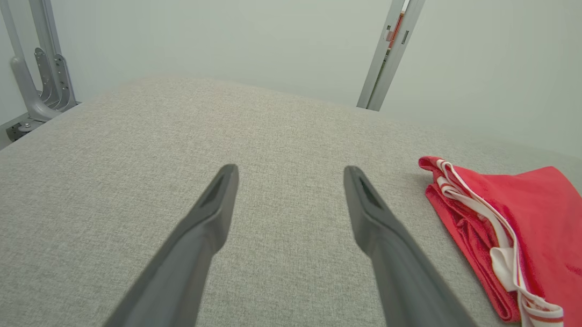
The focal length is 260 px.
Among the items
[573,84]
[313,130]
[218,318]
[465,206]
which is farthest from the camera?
[573,84]

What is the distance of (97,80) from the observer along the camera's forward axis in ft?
2.764

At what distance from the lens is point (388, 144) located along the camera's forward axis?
38.4cm

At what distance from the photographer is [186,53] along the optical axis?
775mm

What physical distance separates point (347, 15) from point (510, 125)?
2.076 ft

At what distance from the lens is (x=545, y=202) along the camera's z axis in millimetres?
289

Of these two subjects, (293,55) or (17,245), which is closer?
(17,245)

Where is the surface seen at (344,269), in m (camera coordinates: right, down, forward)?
(0.044, 0.087, 0.216)

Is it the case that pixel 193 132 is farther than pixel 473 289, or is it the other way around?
pixel 193 132

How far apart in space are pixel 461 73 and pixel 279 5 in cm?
55.4

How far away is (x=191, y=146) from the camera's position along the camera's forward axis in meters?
0.298

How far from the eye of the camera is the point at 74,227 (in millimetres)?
198

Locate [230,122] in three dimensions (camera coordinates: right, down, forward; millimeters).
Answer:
(-83, -57, 356)

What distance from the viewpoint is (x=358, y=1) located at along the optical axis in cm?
67.1

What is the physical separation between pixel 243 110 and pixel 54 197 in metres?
0.251

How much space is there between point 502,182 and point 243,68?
2.282ft

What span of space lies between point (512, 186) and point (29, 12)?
1219 mm

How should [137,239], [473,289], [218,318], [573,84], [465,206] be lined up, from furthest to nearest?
[573,84], [465,206], [473,289], [137,239], [218,318]

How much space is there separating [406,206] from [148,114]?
342mm

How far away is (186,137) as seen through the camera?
0.312 m

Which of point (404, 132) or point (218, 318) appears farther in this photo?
point (404, 132)

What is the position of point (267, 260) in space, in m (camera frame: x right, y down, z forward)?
(-0.019, 0.077, 0.209)

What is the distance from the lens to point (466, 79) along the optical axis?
2.518 ft
